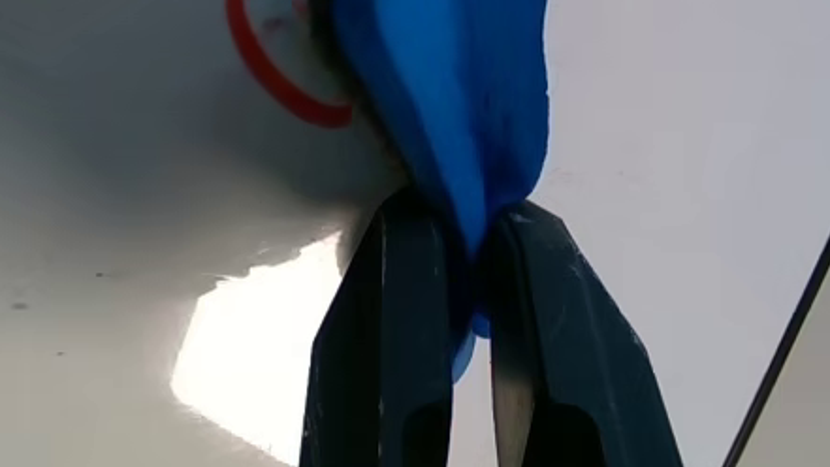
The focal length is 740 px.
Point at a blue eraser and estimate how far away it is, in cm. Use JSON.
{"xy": [460, 49], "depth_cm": 10.7}
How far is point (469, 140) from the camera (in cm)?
11.1
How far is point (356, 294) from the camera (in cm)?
9.7
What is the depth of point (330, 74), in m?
0.13
